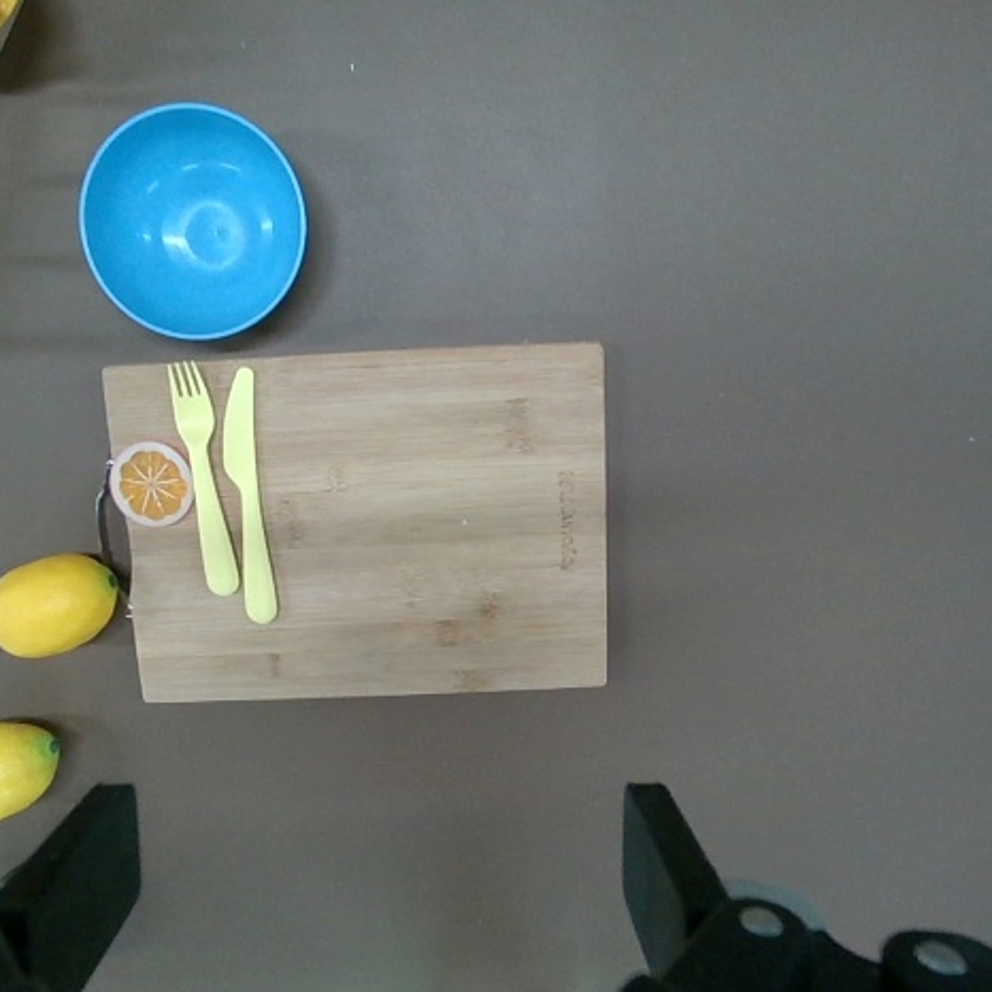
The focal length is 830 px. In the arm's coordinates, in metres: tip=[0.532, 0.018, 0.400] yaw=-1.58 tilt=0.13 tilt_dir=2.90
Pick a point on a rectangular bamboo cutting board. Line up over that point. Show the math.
Rectangular bamboo cutting board: at (388, 524)
Going straight down, the gripper lands at: (437, 455)
Error right in the picture ≈ -0.034 m
Error up in the picture ≈ -0.046 m
Picture right, in the arm's axes = (cos(yaw), sin(yaw)) = (cos(-1.58), sin(-1.58)) = (-0.009, -1.000)
Picture up, in the arm's axes = (-sin(yaw), cos(yaw)) = (1.000, -0.009)
Move = error right × picture right + error up × picture up = -0.034 × (-0.009, -1.000) + (-0.046) × (1.000, -0.009) = (-0.046, 0.034) m
Goal = tip + move = (0.532, 0.018) + (-0.046, 0.034) = (0.486, 0.052) m
Distance to move = √((-0.046)² + 0.034²) = 0.057 m
Lined up before moving (within 0.02 m)? 0.057 ≥ 0.02, so no
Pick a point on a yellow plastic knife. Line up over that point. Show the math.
Yellow plastic knife: at (252, 492)
Going straight down, the gripper lands at: (437, 455)
Error right in the picture ≈ -0.124 m
Error up in the picture ≈ -0.022 m
Picture right, in the arm's axes = (cos(yaw), sin(yaw)) = (cos(-1.58), sin(-1.58)) = (-0.009, -1.000)
Picture up, in the arm's axes = (-sin(yaw), cos(yaw)) = (1.000, -0.009)
Move = error right × picture right + error up × picture up = -0.124 × (-0.009, -1.000) + (-0.022) × (1.000, -0.009) = (-0.021, 0.124) m
Goal = tip + move = (0.532, 0.018) + (-0.021, 0.124) = (0.511, 0.142) m
Distance to move = √((-0.021)² + 0.124²) = 0.126 m
Lined up before moving (within 0.02 m)? 0.126 ≥ 0.02, so no
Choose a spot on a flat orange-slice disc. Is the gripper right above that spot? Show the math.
Flat orange-slice disc: at (154, 484)
Going straight down, the gripper lands at: (437, 455)
Error right in the picture ≈ -0.190 m
Error up in the picture ≈ -0.015 m
Picture right, in the arm's axes = (cos(yaw), sin(yaw)) = (cos(-1.58), sin(-1.58)) = (-0.009, -1.000)
Picture up, in the arm's axes = (-sin(yaw), cos(yaw)) = (1.000, -0.009)
Move = error right × picture right + error up × picture up = -0.190 × (-0.009, -1.000) + (-0.015) × (1.000, -0.009) = (-0.013, 0.190) m
Goal = tip + move = (0.532, 0.018) + (-0.013, 0.190) = (0.519, 0.208) m
Distance to move = √((-0.013)² + 0.190²) = 0.190 m
Lined up (within 0.02 m)? 0.190 ≥ 0.02, so no
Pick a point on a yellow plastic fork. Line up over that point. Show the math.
Yellow plastic fork: at (205, 480)
Going straight down, the gripper lands at: (437, 455)
Error right in the picture ≈ -0.154 m
Error up in the picture ≈ -0.012 m
Picture right, in the arm's axes = (cos(yaw), sin(yaw)) = (cos(-1.58), sin(-1.58)) = (-0.009, -1.000)
Picture up, in the arm's axes = (-sin(yaw), cos(yaw)) = (1.000, -0.009)
Move = error right × picture right + error up × picture up = -0.154 × (-0.009, -1.000) + (-0.012) × (1.000, -0.009) = (-0.011, 0.154) m
Goal = tip + move = (0.532, 0.018) + (-0.011, 0.154) = (0.521, 0.172) m
Distance to move = √((-0.011)² + 0.154²) = 0.154 m
Lined up before moving (within 0.02 m)? 0.154 ≥ 0.02, so no
